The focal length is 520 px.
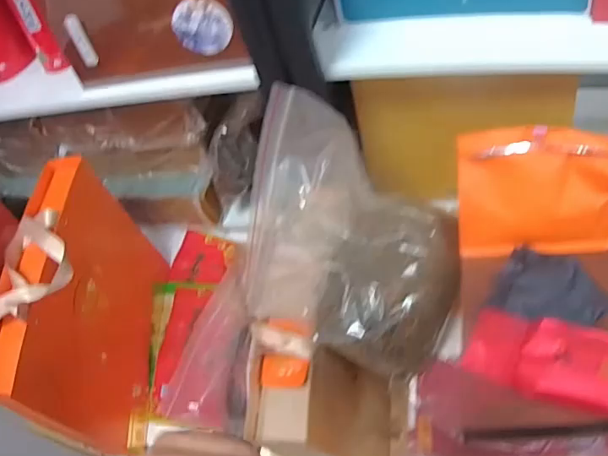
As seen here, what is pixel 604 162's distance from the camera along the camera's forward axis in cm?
50.1

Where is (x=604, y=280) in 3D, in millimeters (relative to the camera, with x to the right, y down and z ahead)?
(354, 71, 546)

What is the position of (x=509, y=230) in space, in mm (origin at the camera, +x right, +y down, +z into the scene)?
(245, 5, 587)

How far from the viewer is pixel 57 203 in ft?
2.363

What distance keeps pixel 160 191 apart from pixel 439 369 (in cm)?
63.3

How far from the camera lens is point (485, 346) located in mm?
517

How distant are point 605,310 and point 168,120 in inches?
28.28

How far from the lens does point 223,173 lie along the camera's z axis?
903mm

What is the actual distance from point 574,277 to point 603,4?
0.355 m

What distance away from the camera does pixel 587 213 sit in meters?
0.542

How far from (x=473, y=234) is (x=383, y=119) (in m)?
0.265

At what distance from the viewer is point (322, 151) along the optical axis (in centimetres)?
66.7

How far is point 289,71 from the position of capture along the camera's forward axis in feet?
2.000

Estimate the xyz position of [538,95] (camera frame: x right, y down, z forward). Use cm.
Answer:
(32.8, -18.8, 66.4)

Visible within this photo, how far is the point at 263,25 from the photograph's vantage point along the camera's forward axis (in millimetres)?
561

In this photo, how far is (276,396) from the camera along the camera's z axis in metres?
0.640

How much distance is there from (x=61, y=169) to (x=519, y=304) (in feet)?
2.277
